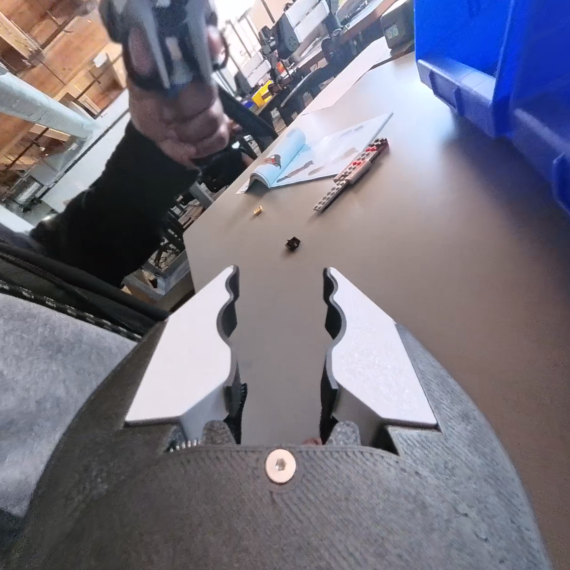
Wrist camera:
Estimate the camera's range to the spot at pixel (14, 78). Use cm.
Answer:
298.4 cm
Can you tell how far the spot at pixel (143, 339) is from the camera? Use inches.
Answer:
3.3 in
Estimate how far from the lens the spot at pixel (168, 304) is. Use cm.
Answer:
195.5 cm
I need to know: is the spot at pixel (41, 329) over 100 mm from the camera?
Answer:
yes
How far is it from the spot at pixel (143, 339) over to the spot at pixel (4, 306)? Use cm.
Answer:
20.2 cm
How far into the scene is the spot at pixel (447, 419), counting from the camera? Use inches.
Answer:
2.5 in
